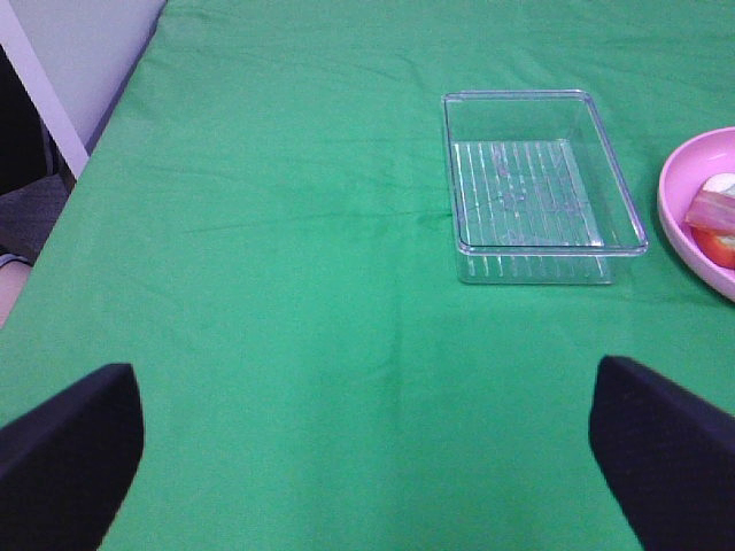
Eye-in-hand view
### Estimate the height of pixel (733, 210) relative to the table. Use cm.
2.9 centimeters

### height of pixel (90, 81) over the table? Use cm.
2.0 centimeters

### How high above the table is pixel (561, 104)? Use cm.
3.6 centimeters

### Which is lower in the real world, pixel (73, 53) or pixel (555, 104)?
pixel (555, 104)

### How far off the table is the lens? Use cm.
35.7 centimeters

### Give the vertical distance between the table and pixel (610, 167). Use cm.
4.3 centimeters

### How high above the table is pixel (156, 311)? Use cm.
0.0 centimeters

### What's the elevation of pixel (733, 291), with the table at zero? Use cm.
2.2 centimeters

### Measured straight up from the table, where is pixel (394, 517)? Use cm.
0.0 centimeters

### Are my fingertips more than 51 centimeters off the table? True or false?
false

